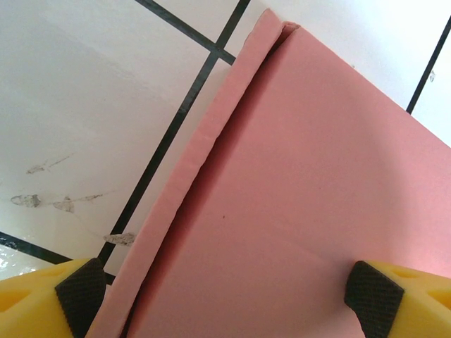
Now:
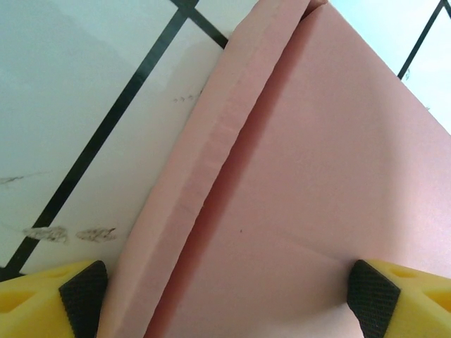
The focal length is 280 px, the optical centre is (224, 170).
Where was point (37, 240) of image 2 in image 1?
[114, 244]
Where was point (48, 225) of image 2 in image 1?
[121, 232]
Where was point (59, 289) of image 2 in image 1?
on the gripper
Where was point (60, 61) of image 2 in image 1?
[125, 105]
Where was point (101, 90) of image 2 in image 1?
[155, 123]
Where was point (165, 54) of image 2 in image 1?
[202, 89]
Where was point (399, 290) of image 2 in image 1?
on the gripper
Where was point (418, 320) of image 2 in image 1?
on the gripper
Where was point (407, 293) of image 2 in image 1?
on the gripper
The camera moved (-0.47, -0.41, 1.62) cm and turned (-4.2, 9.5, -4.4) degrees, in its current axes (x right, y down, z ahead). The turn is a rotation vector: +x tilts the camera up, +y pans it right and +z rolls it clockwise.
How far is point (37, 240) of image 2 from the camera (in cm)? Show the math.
Same point in image 1: (114, 244)
Lens distortion: small
With the camera's turn undone = (114, 244) rotated by (4.2, -9.5, 4.4) degrees = (53, 217)
Parallax in y = 217 - 240 = -23 px
Pixels from centre = 217 - 170 = 47 px
Depth = (focal length · move down - pixels from centre · move ahead) / parallax = (280 · (-0.41) - 47 · 1.62) / (-23) = (-114.8 - 76.14) / (-23) = -190.94 / (-23) = 8.3 cm
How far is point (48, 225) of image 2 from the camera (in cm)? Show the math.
Same point in image 1: (121, 232)
Lens distortion: small
With the camera's turn undone = (121, 232) rotated by (4.2, -9.5, 4.4) degrees = (62, 204)
Parallax in y = 204 - 225 = -21 px
Pixels from centre = 204 - 170 = 34 px
Depth = (focal length · move down - pixels from centre · move ahead) / parallax = (280 · (-0.41) - 34 · 1.62) / (-21) = (-114.8 - 55.08) / (-21) = -169.88 / (-21) = 8.1 cm
